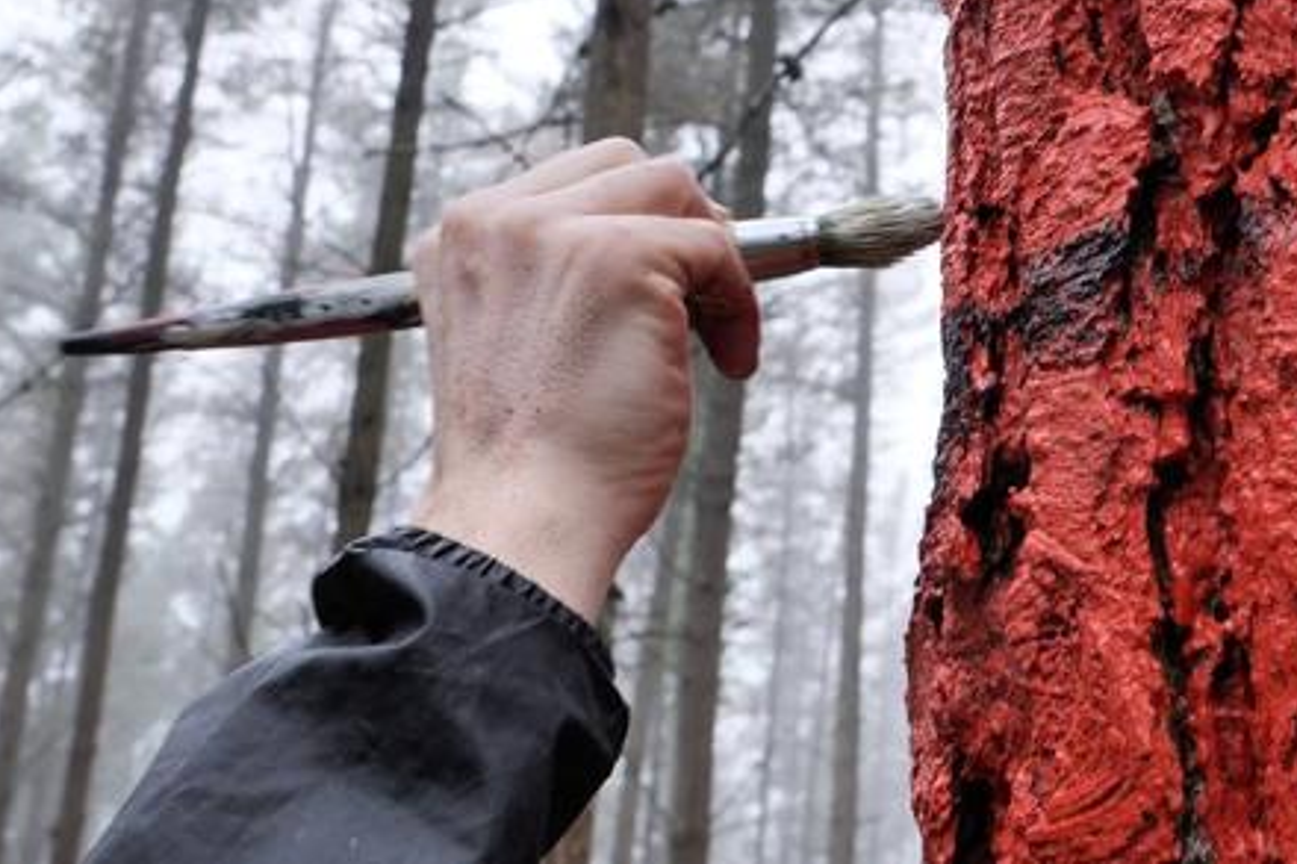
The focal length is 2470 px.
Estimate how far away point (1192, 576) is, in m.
0.608
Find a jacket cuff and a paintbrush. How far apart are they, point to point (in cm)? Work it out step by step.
Jacket cuff: pixel (443, 549), depth ≈ 68.1 cm
Paintbrush: pixel (405, 311), depth ≈ 81.0 cm
Offset across the image ≈ 7.0 cm
Depth offset = 81.0 - 68.1 = 12.9 cm
Total distance = sqrt(offset across the image^2 + depth offset^2) = sqrt(7.0^2 + 12.9^2) = 14.7 cm
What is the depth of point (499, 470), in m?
0.706
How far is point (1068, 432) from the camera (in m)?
0.635
